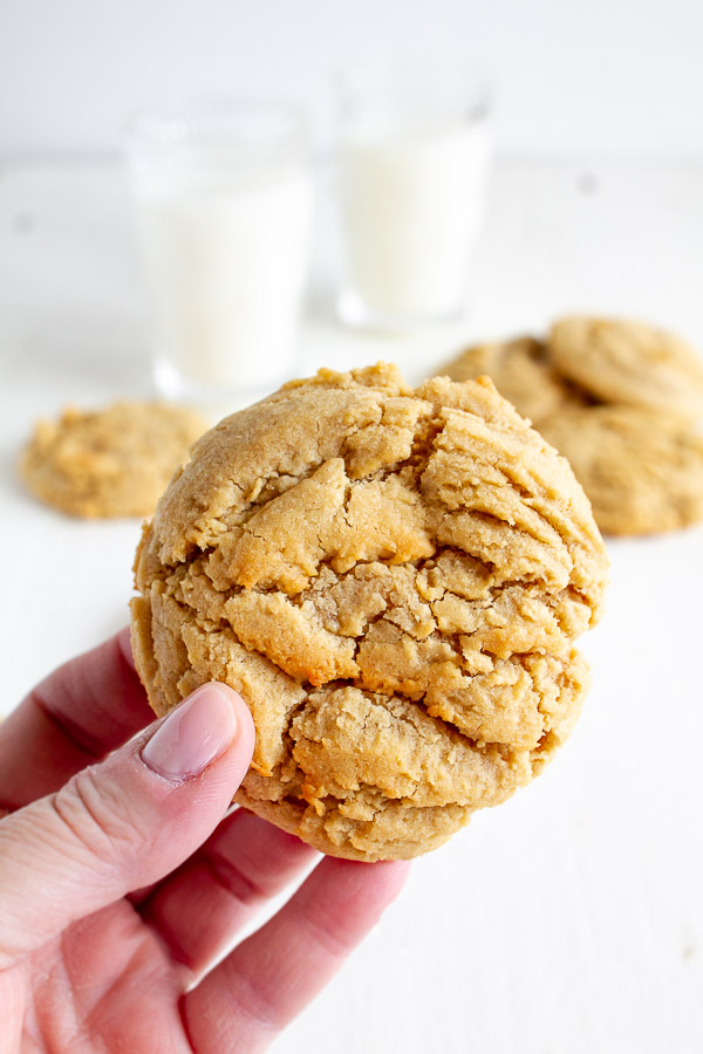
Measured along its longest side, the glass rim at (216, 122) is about 8 centimetres.
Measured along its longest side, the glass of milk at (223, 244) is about 13 centimetres.
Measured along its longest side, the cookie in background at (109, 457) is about 8 centimetres.
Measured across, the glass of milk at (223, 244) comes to 7 centimetres.
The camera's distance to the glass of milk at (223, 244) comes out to 70 centimetres.
